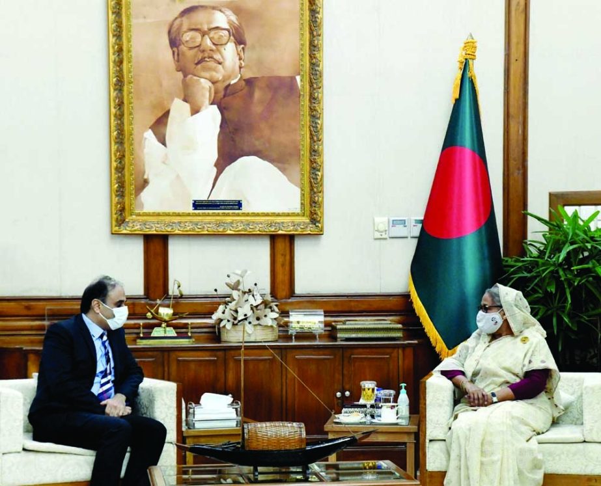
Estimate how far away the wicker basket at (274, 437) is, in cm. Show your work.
Endpoints: (243, 436), (305, 435)
Actual size ~ 25.3 cm
Apparent size = sqrt((305 - 243)**2 + (436 - 435)**2) = 62 px
Focal length ~ 930 px
Distance from the camera = focal length * actual size / apparent size = 930 * 25.3 / 62 = 379.5 cm
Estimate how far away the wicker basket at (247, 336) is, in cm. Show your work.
Endpoints: (220, 334), (278, 332)
Actual size ~ 34.4 cm
Apparent size = sqrt((278 - 220)**2 + (334 - 332)**2) = 58 px
Distance from the camera = focal length * actual size / apparent size = 930 * 34.4 / 58 = 551.6 cm
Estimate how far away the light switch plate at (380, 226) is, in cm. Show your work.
Endpoints: (381, 217), (381, 239)
Actual size ~ 14.3 cm
Apparent size = 239 - 217 = 22 px
Distance from the camera = focal length * actual size / apparent size = 930 * 14.3 / 22 = 604.5 cm
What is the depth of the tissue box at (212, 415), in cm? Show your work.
Endpoints: (186, 416), (239, 414)
Actual size ~ 27.2 cm
Apparent size = sqrt((239 - 186)**2 + (416 - 414)**2) = 53 px
Distance from the camera = focal length * actual size / apparent size = 930 * 27.2 / 53 = 477.3 cm
